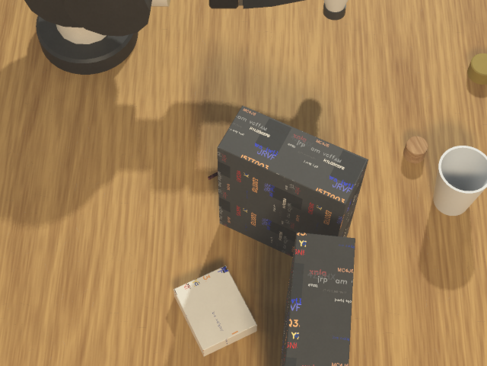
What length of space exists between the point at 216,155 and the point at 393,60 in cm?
29.8

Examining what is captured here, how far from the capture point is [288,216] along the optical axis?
1030 mm

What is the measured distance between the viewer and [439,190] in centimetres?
111.4

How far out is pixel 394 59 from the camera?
1.27m

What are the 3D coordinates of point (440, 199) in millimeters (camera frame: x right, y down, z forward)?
(252, 21, 1129)

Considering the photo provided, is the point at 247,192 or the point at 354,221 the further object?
the point at 354,221

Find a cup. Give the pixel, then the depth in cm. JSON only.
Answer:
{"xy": [463, 176], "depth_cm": 114.9}

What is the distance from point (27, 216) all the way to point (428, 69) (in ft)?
1.95

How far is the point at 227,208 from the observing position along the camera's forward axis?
1.09 m

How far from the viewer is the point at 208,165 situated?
118.4 cm

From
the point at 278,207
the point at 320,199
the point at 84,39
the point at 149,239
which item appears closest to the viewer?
the point at 320,199

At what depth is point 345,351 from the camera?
85.5 centimetres

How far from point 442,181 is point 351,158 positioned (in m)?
0.18

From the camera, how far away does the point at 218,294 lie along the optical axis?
1071 mm

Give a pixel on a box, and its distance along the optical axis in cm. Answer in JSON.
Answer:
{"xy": [284, 181], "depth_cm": 96.2}

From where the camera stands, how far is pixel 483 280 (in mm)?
1112

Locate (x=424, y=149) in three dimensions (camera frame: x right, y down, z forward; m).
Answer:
(0.241, -0.045, 1.171)

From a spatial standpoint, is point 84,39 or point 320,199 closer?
point 320,199

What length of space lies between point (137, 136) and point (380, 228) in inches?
13.76
